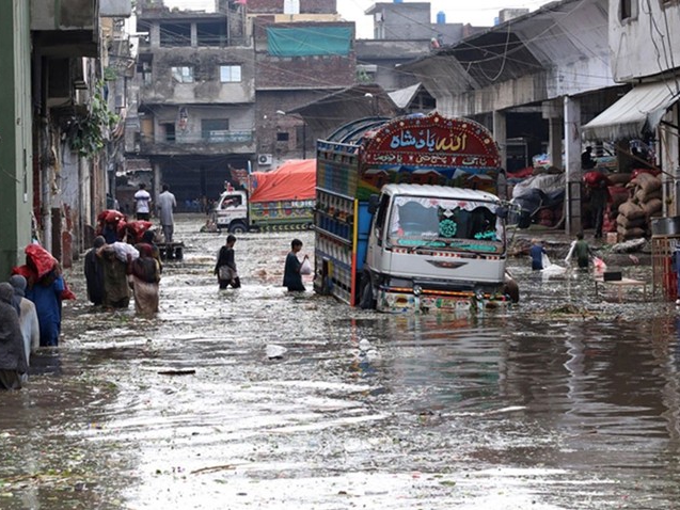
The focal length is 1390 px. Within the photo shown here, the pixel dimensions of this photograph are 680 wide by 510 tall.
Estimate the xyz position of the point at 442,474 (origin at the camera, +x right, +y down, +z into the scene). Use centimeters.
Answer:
(66, 141, 892)

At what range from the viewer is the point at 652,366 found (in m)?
14.5

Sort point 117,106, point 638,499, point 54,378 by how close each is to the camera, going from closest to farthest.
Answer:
point 638,499 < point 54,378 < point 117,106

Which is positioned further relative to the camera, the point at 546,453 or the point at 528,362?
the point at 528,362

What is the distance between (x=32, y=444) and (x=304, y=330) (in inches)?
357

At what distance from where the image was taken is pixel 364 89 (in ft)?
219

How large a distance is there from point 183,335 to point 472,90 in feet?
121

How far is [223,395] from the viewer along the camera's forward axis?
1278 cm

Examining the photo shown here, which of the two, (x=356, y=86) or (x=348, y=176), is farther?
(x=356, y=86)

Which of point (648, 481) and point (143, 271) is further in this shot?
point (143, 271)

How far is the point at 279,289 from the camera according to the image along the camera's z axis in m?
27.0

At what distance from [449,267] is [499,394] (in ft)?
26.6

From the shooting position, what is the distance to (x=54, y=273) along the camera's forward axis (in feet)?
55.3

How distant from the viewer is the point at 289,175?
51666 millimetres

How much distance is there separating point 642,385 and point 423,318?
23.9 feet

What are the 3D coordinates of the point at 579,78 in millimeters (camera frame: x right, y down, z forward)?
(6859, -5068, 40008)

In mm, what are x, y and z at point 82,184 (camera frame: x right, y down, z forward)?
(-7865, -2170, 42424)

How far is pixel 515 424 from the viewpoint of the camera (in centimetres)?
1091

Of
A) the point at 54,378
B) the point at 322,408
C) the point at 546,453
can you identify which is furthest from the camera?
the point at 54,378

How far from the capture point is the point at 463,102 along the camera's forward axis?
55.8 m

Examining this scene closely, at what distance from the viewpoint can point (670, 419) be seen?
10991 mm

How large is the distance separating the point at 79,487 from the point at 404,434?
9.26 ft

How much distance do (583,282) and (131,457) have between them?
1857cm
